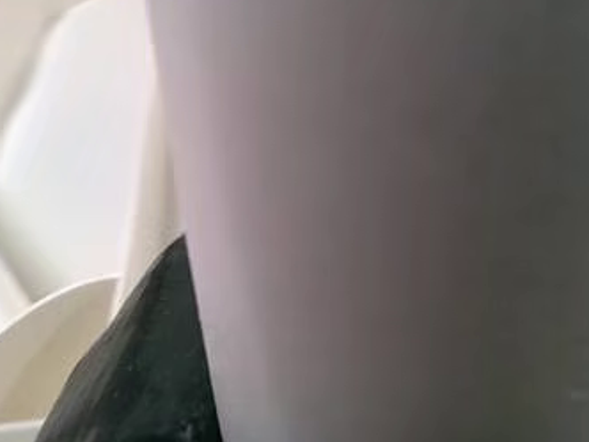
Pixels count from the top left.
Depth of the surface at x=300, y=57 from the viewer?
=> Around 50 mm
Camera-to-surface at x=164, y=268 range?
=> Around 73 mm
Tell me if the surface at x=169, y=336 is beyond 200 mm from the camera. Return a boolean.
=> False
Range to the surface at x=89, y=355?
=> Around 71 mm
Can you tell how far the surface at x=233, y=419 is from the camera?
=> Around 60 mm
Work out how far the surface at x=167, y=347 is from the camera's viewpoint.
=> Around 66 mm
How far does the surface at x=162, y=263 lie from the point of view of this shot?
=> Around 76 mm
